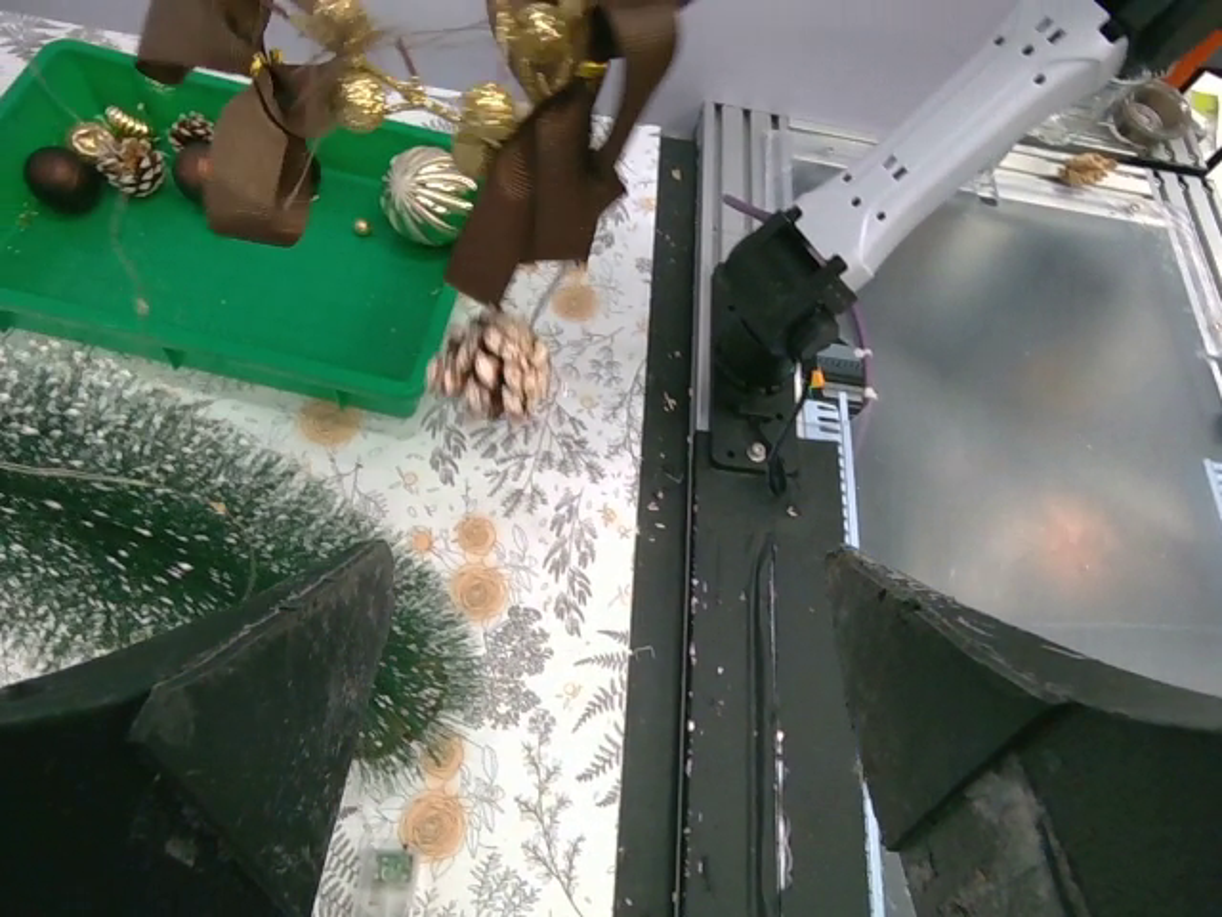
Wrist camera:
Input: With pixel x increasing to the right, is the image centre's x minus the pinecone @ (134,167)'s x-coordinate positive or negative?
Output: positive
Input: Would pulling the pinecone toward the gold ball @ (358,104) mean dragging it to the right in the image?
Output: yes
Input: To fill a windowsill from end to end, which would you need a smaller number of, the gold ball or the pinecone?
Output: the pinecone
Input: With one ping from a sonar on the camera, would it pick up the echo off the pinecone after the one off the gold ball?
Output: yes
